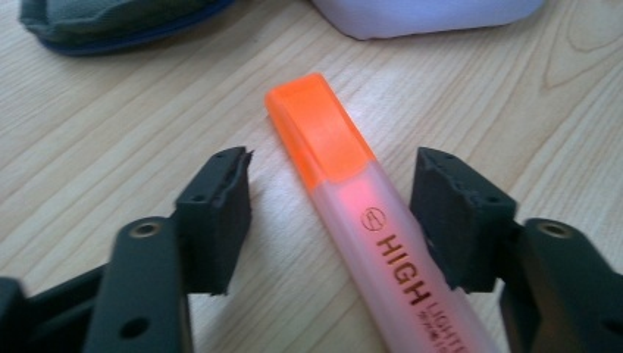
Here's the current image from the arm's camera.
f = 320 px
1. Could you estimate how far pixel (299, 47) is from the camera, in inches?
about 5 in
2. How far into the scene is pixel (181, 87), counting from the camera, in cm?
about 13 cm
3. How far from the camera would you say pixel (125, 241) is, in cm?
about 6 cm
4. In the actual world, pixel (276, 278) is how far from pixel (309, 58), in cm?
about 9 cm
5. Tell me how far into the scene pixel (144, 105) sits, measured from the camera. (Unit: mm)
about 123 mm
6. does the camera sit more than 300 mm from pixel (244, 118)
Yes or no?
no
